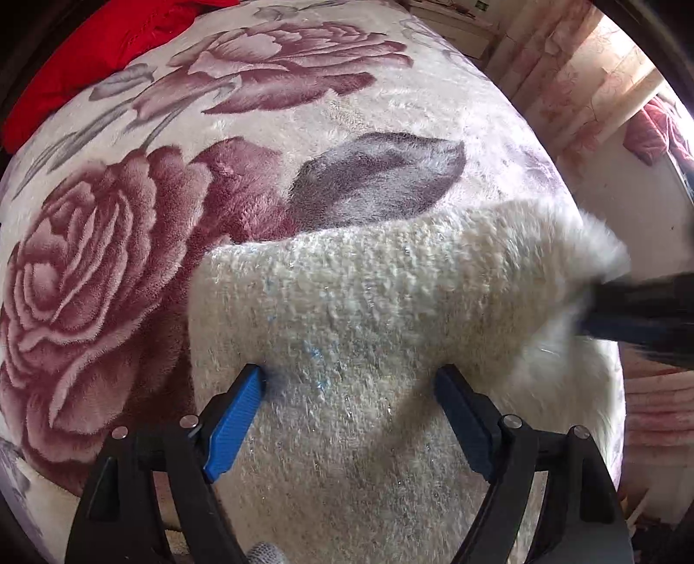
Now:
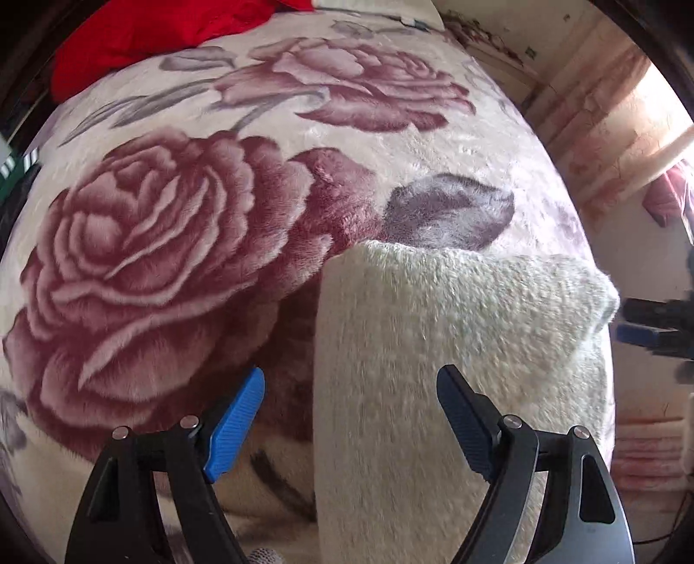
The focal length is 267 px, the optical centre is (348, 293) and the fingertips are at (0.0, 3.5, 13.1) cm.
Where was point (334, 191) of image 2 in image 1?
[233, 185]
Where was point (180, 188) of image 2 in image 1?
[97, 219]
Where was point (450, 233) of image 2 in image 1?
[377, 201]
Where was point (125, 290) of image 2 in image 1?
[65, 330]
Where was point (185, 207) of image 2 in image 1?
[102, 238]
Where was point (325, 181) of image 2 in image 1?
[224, 176]
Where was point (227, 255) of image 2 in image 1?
[136, 279]
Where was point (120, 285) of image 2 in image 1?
[62, 326]
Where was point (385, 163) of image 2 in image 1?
[294, 139]
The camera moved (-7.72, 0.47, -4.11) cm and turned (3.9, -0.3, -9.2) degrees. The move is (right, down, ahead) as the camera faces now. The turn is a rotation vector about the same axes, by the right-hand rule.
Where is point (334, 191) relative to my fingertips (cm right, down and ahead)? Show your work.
Same point in image 1: (233, 185)
Lens distortion: too large to triangulate
Estimated depth ≈ 27.5 cm
Right of the camera ≈ -1.5 cm
Down from the camera ≈ -11.1 cm
From the fingertips = (right, down, depth) - fingertips = (-1.5, -11.1, 27.5) - (0.0, 3.5, 13.1) = (-1.5, -14.6, 14.4) cm
Between the fingers? no
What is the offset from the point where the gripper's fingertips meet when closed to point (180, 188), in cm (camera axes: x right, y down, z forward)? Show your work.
Same point in image 1: (97, 219)
Lens distortion: too large to triangulate
Estimated depth ≈ 24.1 cm
Right of the camera ≈ -19.0 cm
Down from the camera ≈ -12.0 cm
From the fingertips = (right, down, depth) - fingertips = (-19.0, -12.0, 24.1) - (0.0, 3.5, 13.1) = (-19.0, -15.5, 11.0) cm
Between the fingers? no
